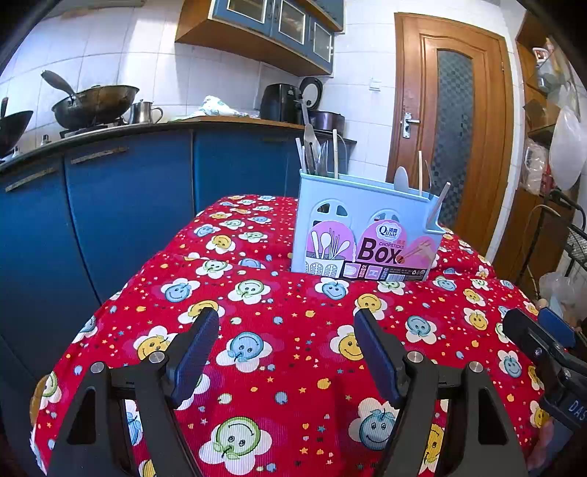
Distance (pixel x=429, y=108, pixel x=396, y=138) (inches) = 13.2
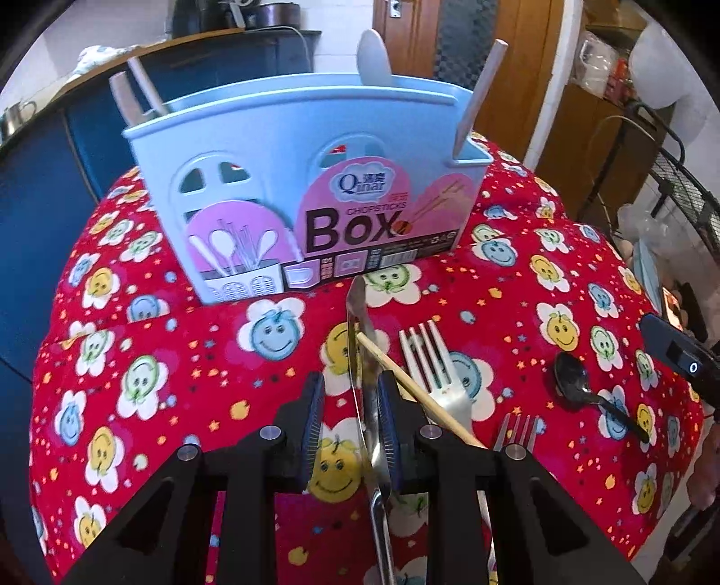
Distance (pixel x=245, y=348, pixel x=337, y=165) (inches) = 3.9
